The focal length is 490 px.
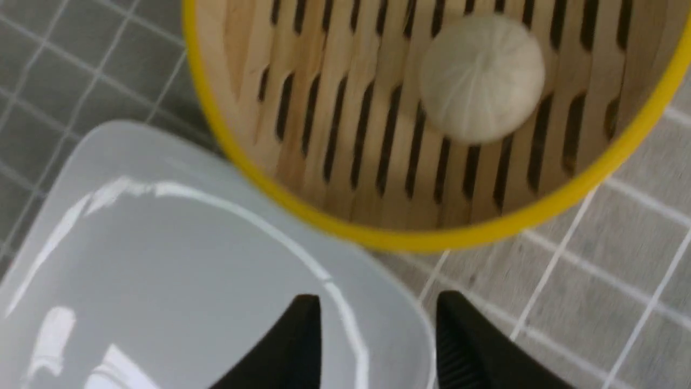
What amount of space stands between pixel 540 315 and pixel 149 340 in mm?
218

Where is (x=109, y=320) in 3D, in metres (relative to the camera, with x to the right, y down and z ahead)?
(-0.146, 0.069, 0.291)

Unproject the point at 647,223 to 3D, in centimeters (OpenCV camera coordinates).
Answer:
(14.7, 1.0, 24.7)

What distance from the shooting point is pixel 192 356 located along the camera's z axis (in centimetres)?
27.7

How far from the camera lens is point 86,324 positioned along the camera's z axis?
11.57 inches

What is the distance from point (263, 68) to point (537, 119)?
13.7cm

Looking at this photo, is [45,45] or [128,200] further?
[45,45]

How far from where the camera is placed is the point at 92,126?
0.32m

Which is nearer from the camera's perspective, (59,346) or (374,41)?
(374,41)

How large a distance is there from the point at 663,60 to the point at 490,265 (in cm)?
12.3

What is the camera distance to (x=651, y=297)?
9.63 inches

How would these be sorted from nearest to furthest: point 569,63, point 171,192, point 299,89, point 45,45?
point 569,63 < point 299,89 < point 171,192 < point 45,45

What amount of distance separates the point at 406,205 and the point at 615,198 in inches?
4.27

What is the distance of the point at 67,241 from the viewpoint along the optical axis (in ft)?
0.95

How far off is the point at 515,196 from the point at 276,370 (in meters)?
0.17

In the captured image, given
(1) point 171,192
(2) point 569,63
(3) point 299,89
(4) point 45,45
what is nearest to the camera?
(2) point 569,63

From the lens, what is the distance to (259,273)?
0.27 metres

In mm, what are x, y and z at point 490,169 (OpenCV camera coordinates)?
(64, -16, 231)

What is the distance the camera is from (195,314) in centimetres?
28.0

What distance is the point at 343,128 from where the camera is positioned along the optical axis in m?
0.25

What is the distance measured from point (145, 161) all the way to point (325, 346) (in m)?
0.15

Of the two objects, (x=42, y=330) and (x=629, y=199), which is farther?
(x=42, y=330)

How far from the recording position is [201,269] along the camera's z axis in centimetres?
28.1
